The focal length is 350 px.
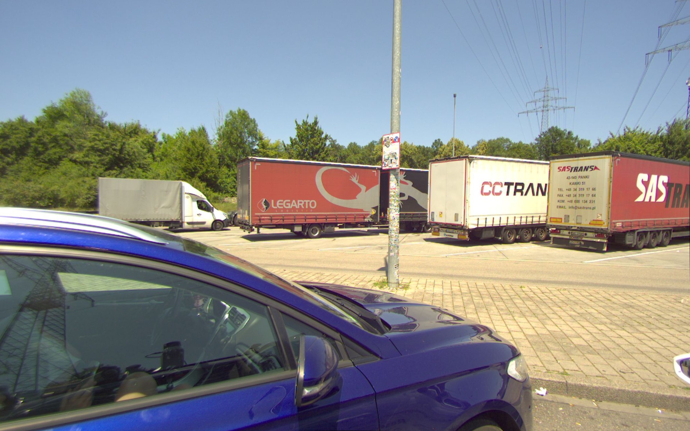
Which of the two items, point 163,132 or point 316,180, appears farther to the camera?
point 163,132

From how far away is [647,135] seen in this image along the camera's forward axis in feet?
121

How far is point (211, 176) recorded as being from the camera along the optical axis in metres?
37.1

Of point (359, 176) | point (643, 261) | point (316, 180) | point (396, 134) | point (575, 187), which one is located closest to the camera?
point (396, 134)

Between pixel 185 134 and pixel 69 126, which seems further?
pixel 69 126

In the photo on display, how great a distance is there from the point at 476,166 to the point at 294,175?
29.3 feet

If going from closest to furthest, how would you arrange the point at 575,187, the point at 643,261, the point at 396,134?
the point at 396,134 → the point at 643,261 → the point at 575,187

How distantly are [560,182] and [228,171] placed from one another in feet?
114

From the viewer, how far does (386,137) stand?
21.3 ft

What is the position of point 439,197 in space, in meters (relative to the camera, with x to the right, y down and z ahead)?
(4.47, -0.95, 17.16)

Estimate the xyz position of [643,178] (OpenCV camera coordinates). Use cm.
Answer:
(1324, -170, 1584)

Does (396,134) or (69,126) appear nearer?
(396,134)

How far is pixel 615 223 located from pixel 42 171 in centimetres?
5093

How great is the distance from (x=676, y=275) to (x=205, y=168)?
121 ft

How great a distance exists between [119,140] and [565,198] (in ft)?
129

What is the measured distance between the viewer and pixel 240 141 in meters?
40.3

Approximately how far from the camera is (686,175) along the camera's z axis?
59.8ft

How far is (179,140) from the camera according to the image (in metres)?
41.9

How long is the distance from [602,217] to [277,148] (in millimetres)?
37685

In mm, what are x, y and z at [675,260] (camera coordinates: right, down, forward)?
(11324, 1419, 12227)

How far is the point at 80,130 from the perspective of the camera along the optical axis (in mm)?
41520

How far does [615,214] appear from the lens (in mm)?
14650

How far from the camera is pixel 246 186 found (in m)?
17.4
